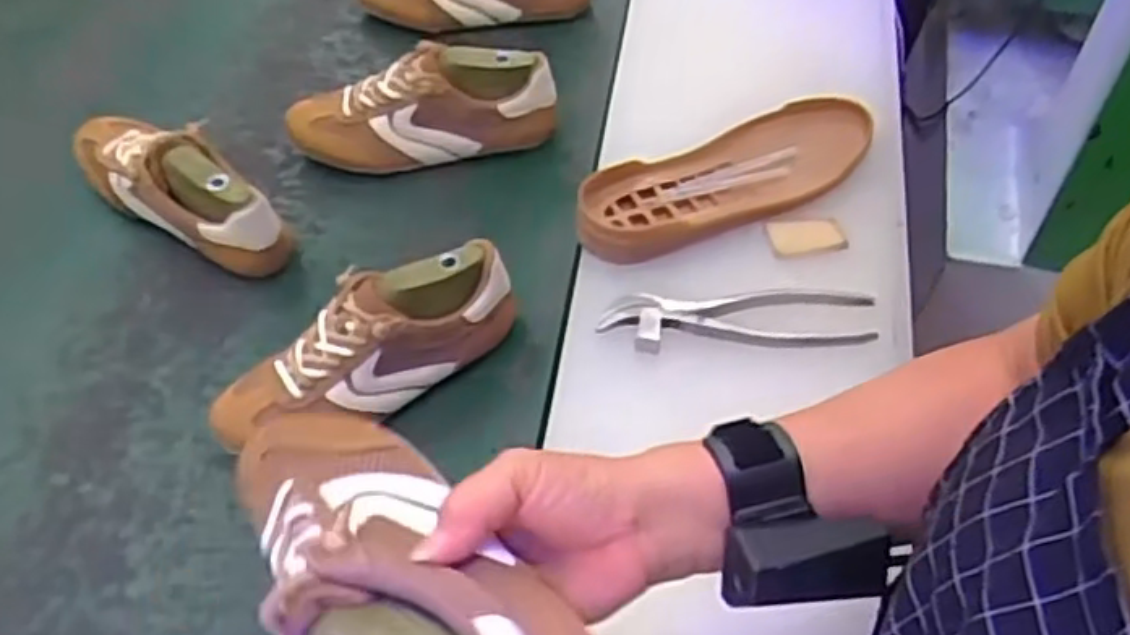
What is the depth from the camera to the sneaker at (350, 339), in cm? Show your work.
Edges: (216, 438), (501, 257)
Physical span parallel to the image plane ≈ 24.9 cm
Span in the image = sqrt((501 - 216)^2 + (438 - 257)^2) = 338 px
Focal length ≈ 980 px
Distance from the camera = focal length * physical span / span in the image = 980 * 24.9 / 338 = 72.2 cm
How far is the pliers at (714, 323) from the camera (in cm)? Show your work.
Edges: (603, 314), (874, 305)
Physical span parallel to the image plane ≈ 19.5 cm
Span in the image = sqrt((874 - 603)^2 + (314 - 305)^2) = 271 px
Distance from the camera = focal length * physical span / span in the image = 980 * 19.5 / 271 = 70.5 cm
